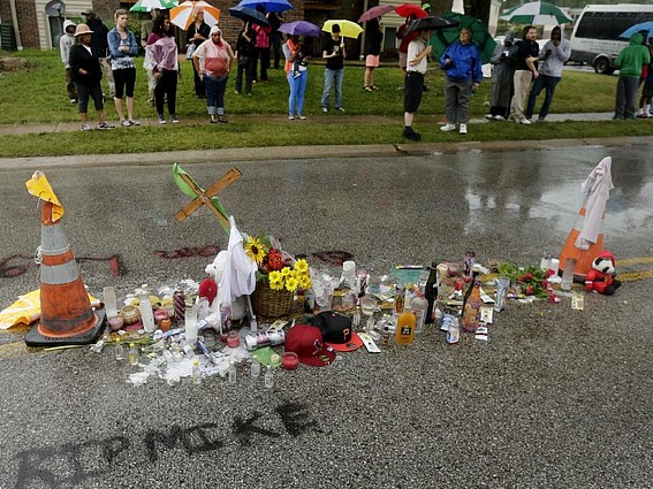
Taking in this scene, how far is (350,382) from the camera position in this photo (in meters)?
3.79

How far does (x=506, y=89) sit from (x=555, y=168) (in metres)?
3.92

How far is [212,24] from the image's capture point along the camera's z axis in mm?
12607

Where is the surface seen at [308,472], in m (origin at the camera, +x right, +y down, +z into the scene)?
(-0.10, 1.20, 3.03)

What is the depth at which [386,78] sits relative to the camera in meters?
17.4

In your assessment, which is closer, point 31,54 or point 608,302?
point 608,302

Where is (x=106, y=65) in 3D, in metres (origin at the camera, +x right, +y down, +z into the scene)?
(-5.01, -4.09, 12.82)

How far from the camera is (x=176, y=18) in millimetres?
12262

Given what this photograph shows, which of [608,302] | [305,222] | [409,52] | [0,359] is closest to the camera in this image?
[0,359]

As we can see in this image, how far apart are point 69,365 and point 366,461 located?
2113 millimetres

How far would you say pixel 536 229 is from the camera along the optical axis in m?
6.79

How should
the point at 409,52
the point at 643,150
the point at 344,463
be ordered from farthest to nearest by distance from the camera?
the point at 643,150 → the point at 409,52 → the point at 344,463

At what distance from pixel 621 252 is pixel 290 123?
297 inches

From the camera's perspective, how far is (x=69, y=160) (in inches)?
366

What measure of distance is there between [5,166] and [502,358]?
8.28 m

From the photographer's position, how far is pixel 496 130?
12.4 meters

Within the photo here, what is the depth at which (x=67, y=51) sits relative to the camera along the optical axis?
39.8 feet

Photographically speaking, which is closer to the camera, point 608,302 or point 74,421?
point 74,421

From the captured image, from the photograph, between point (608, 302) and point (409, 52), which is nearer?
point (608, 302)

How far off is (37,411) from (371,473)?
78.7 inches

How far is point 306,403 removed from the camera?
3.57 meters

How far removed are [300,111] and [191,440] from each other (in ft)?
33.6

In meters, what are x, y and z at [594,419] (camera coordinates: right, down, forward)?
(1.64, 1.07, 3.52)
